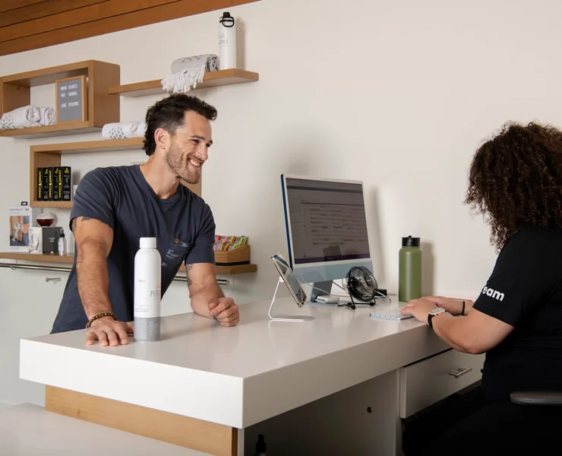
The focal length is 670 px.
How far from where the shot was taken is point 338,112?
2.87 metres

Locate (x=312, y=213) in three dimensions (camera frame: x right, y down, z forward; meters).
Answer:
(0.11, -0.05, 2.39)

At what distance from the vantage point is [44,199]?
372 centimetres

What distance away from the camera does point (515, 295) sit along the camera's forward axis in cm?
164

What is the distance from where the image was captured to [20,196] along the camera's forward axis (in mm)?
4004

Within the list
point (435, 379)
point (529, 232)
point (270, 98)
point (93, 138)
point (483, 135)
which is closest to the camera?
point (529, 232)

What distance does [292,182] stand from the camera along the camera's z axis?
2320 mm

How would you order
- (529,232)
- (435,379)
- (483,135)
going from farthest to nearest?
(483,135)
(435,379)
(529,232)

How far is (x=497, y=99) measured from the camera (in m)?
2.50

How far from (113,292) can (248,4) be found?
1.64 metres

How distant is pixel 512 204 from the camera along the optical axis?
5.74 ft

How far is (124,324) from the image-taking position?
1649 millimetres

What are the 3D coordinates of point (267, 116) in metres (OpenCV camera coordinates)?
(-0.06, -0.51, 3.08)

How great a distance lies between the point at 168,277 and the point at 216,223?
3.39ft

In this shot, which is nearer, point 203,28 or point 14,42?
point 203,28

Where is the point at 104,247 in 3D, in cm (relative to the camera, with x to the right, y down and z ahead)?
(-51, 6, 194)

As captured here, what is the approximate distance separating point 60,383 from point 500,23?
6.46 feet

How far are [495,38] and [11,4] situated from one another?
295 cm

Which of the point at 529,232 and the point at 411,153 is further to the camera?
the point at 411,153

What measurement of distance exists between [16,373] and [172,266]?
2.24 m

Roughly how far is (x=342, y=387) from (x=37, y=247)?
103 inches

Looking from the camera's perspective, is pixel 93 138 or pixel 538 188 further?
pixel 93 138

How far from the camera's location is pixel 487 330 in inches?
67.0
